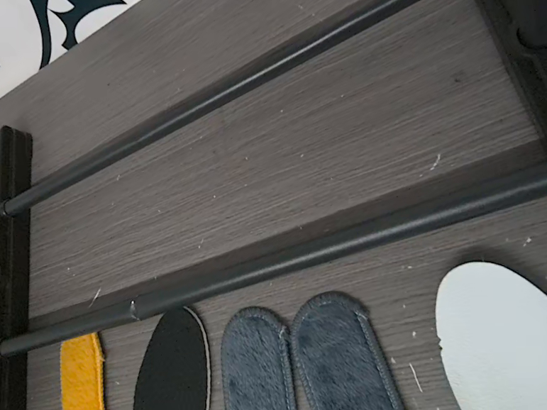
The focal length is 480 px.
<question>Estimate the distance between the camera and pixel <403, 24>. Measure in cm. Tell me briefly.</question>
<answer>Estimated at 39 centimeters.</answer>
<question>Camera-to-pixel <77, 47> range? Measure in cm. Tell me briefly.</question>
<answer>Roughly 60 centimeters from the viewpoint.</answer>
<question>Which object, pixel <399, 116> or pixel <546, 400>, has more distance to the camera? Answer in a sentence.</question>
<answer>My answer is pixel <399, 116>.</answer>
<question>I'd like to know the distance between pixel <472, 181> and pixel <546, 400>. Measure in cm. Answer in a sentence.</question>
<answer>It's about 13 centimeters.</answer>
<question>What's the distance to pixel <472, 181> from the camera position? Measure in cm. Answer in a sentence.</question>
<answer>I'd estimate 34 centimeters.</answer>
